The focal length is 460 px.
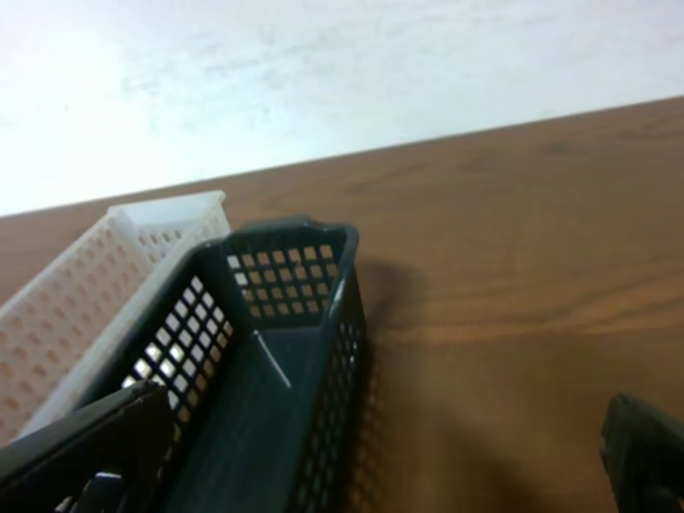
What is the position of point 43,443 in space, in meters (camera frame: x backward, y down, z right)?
(-0.071, 0.027, -0.043)

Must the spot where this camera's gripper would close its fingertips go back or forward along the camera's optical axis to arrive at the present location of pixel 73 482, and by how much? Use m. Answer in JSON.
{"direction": "back", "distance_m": 0.023}

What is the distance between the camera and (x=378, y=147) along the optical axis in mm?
593

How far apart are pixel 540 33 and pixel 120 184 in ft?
1.991

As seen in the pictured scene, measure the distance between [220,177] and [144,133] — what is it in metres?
0.112

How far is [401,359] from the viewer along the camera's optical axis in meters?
0.316

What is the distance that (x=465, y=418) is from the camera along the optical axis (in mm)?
266

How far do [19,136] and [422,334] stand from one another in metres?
0.675

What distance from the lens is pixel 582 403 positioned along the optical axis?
250 millimetres

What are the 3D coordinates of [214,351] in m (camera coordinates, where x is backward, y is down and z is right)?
(-0.341, 0.068, -0.090)

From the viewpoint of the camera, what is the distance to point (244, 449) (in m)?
0.293

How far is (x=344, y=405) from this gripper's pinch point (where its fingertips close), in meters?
0.180

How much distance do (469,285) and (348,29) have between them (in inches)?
12.89

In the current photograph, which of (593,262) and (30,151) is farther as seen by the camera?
(30,151)

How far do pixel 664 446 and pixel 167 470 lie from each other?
0.924 ft

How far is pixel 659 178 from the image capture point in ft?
1.281

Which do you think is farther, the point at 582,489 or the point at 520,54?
the point at 520,54

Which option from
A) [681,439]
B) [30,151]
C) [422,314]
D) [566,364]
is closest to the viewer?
[681,439]

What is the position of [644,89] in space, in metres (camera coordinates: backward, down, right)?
(-0.498, -0.193, 0.348)

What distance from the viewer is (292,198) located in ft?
1.829

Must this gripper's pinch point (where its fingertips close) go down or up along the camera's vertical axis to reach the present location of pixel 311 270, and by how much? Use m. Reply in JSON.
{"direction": "up", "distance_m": 0.025}

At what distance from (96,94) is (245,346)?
1.497 feet

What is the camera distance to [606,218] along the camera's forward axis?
14.48 inches

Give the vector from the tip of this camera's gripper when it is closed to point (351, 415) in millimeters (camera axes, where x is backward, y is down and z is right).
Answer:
(-185, 61, -2)

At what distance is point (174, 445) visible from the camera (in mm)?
293

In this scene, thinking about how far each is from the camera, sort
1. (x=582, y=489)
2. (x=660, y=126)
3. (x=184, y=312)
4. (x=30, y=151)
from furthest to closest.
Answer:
(x=30, y=151)
(x=660, y=126)
(x=184, y=312)
(x=582, y=489)

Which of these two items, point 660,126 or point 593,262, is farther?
point 660,126
